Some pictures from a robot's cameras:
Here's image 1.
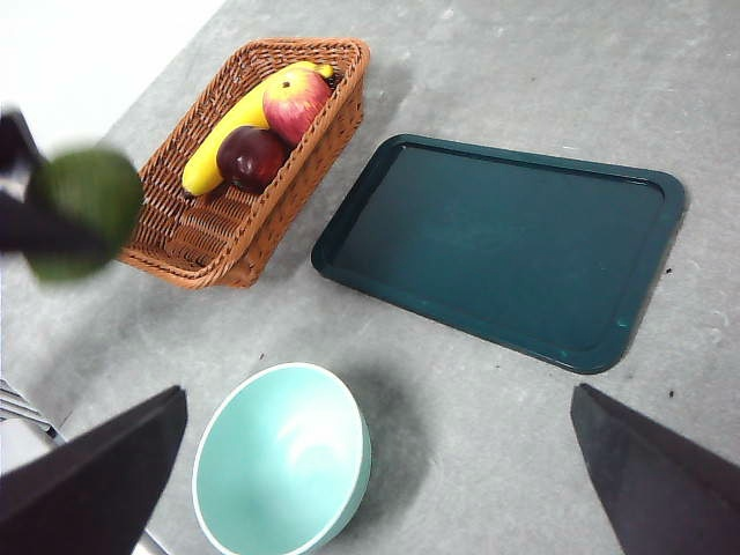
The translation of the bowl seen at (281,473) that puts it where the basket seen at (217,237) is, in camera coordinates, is 94 mm left, 180 mm up and 152 mm forward.
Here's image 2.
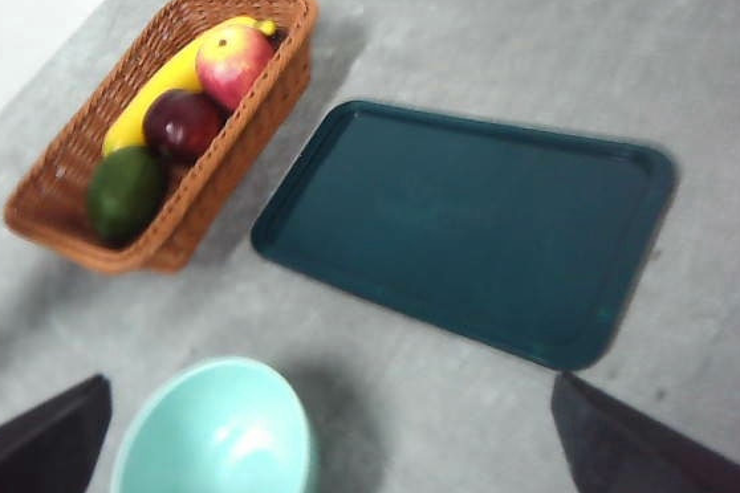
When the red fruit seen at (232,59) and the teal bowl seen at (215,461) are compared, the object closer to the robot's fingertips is the teal bowl.
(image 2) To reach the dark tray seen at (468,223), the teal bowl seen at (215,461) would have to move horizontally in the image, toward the right.
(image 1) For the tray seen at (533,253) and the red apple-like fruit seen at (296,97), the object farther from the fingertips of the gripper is the red apple-like fruit.
